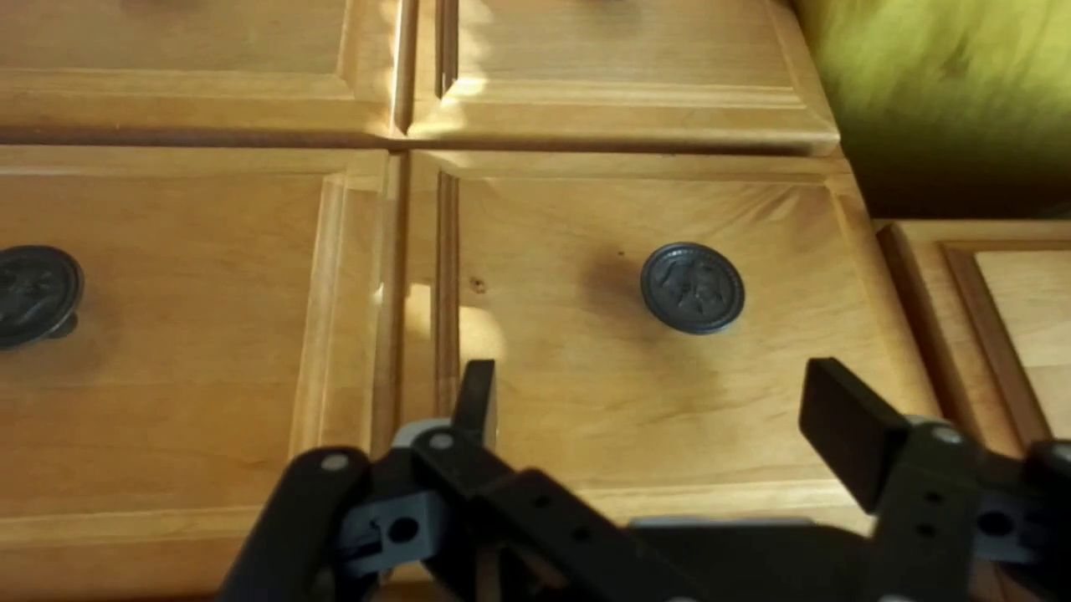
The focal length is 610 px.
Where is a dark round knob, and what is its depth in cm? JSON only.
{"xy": [693, 288], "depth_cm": 18.0}
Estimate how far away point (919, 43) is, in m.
0.273
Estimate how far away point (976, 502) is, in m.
0.091
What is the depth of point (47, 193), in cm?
19.9
